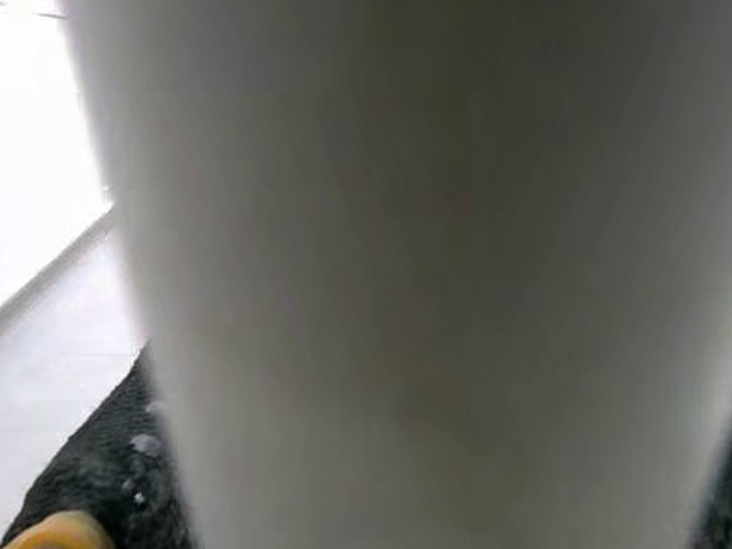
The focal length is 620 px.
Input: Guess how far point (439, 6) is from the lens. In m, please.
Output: Approximately 0.056 metres
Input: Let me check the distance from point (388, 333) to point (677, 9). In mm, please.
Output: Approximately 32 millimetres
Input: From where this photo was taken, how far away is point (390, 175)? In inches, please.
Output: Approximately 1.8 inches
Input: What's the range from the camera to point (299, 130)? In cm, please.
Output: Approximately 6.2 centimetres
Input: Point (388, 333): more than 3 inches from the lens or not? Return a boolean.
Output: False
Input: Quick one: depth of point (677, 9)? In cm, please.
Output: Approximately 4.1 centimetres
